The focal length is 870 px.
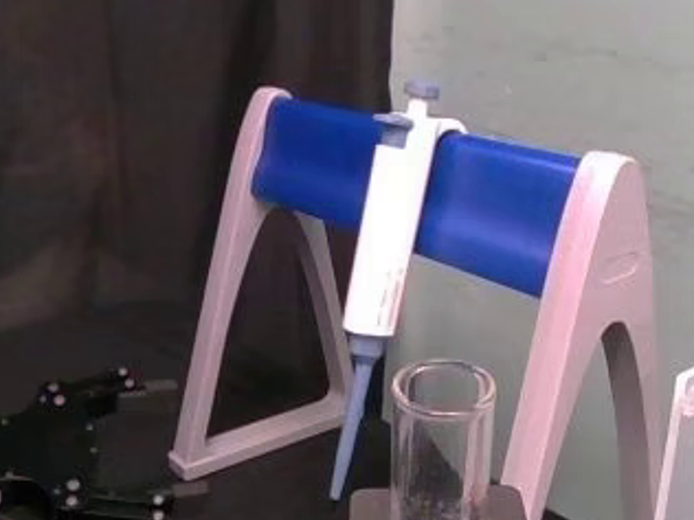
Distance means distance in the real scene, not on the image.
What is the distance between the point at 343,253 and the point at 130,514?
2.001ft

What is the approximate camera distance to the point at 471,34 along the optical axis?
0.930 meters

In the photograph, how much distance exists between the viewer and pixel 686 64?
2.492 ft

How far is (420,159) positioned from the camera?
1.480 feet

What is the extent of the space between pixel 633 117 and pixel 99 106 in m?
0.524

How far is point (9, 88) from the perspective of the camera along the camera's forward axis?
814mm

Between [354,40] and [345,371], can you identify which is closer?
[345,371]

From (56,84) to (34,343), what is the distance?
9.89 inches

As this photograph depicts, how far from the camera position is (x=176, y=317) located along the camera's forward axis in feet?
3.024

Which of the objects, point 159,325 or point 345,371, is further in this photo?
point 159,325

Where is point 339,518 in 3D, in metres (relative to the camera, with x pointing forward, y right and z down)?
(0.595, -0.005, 0.177)

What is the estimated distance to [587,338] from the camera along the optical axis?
400 millimetres

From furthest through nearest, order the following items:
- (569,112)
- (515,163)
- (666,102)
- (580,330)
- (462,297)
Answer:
(462,297) → (569,112) → (666,102) → (515,163) → (580,330)

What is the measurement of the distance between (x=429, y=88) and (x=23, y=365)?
1.705 ft

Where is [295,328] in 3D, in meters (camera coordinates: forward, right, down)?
(1.058, -0.062, 0.082)

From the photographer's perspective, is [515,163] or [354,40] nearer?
[515,163]

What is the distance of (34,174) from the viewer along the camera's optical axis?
856 mm

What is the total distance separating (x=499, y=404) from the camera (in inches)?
40.49

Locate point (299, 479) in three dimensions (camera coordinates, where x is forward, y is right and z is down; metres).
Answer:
(0.637, -0.034, 0.161)

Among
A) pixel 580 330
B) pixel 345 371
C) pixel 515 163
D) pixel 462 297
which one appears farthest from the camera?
pixel 462 297

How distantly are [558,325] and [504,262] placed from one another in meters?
0.051

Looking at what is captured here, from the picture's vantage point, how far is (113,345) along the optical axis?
32.91 inches

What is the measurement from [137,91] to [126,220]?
141 mm
